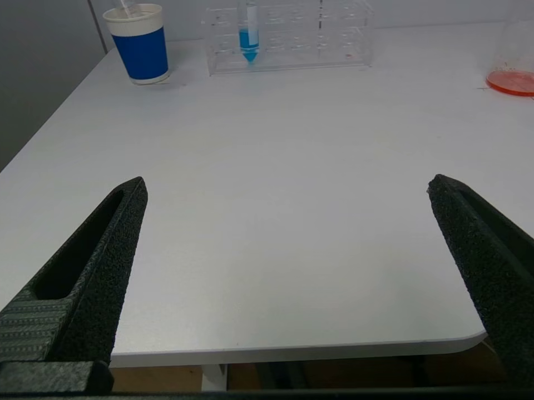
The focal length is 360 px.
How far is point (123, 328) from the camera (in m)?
0.232
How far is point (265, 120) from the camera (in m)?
0.420
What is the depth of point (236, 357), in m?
0.220
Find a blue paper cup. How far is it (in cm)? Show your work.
Pixel: (135, 29)
Endpoints: (117, 48), (164, 40)
Span in the image = sqrt((164 - 117)^2 + (48 - 40)^2) = 48 px
Actual span: about 6.5 cm
Distance = focal length * actual span / span in the image = 360 * 6.5 / 48 = 48.8 cm
